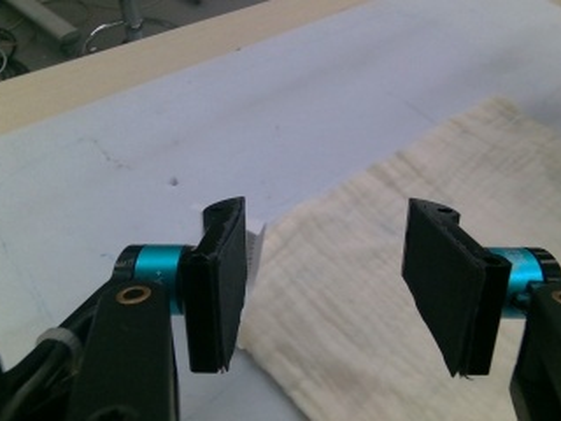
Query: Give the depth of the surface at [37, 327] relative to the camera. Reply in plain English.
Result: I'd estimate 17.9 cm.
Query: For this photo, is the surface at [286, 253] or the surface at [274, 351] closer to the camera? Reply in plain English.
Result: Closer: the surface at [274, 351]
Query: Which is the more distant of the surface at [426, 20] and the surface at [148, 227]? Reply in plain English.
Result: The surface at [426, 20], by depth.
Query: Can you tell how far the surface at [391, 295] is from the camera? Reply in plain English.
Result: It's 20.8 cm away.
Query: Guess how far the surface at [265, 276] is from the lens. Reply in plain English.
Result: About 20.6 cm from the camera.
